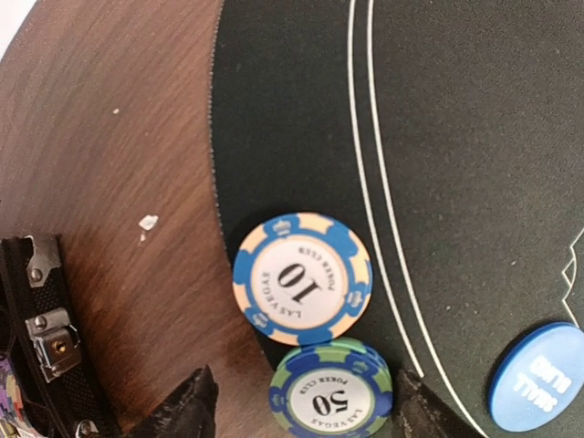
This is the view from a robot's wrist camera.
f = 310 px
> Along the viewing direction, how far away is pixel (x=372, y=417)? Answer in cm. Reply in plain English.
The depth of pixel (x=372, y=417) is 8.5 centimetres.
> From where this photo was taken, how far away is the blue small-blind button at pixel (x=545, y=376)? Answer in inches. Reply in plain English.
The distance from the camera to the blue small-blind button at pixel (x=545, y=376) is 3.2 inches.
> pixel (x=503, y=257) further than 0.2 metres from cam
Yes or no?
no
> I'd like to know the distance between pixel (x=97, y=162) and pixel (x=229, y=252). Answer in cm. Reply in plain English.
The vector from pixel (x=97, y=162) to pixel (x=229, y=252) has a length of 6.9 centimetres.
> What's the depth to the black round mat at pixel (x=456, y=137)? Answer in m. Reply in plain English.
Looking through the camera, the black round mat at pixel (x=456, y=137) is about 0.084 metres away.
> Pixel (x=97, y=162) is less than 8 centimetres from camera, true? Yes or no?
no
